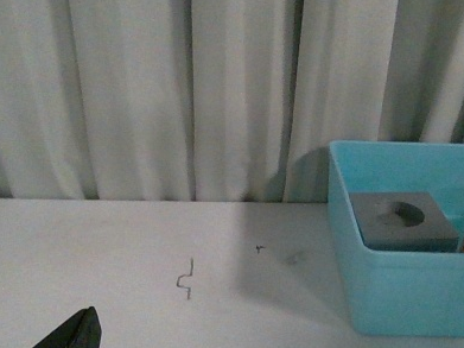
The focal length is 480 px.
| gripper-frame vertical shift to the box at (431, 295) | down by 199 mm |
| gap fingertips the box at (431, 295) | 353 mm |
